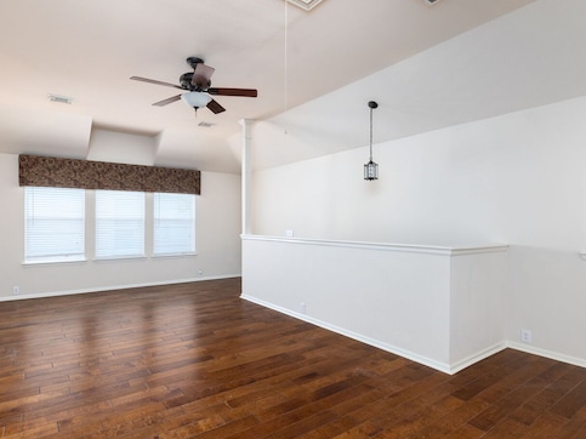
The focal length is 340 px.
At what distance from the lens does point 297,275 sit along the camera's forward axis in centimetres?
492

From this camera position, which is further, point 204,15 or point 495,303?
point 495,303

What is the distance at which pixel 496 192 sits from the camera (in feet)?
13.2

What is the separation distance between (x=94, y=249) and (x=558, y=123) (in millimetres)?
7302

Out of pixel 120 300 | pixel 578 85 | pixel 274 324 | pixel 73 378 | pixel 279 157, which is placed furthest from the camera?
pixel 279 157

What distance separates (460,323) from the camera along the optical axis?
3353 millimetres

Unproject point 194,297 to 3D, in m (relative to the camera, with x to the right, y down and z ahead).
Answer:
(-1.80, 1.42, 6.02)

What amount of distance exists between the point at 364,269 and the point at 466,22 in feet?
8.37

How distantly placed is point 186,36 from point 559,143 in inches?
150

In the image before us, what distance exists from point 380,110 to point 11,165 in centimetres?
616

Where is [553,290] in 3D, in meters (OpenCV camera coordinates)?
(2.66, 0.73, 3.62)

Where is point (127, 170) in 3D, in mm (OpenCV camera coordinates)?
(-3388, -1000, 6770)

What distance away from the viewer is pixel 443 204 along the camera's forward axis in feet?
14.9

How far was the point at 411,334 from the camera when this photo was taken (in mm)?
3522

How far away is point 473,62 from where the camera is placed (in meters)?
3.51

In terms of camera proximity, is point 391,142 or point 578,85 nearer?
point 578,85

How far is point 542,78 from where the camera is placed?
11.2 feet

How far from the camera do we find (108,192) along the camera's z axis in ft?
21.7

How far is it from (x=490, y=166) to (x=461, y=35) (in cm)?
153

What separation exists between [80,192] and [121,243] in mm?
1249

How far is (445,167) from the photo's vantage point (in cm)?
451

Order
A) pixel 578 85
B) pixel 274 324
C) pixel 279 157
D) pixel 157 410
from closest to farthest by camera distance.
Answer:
pixel 157 410 → pixel 578 85 → pixel 274 324 → pixel 279 157
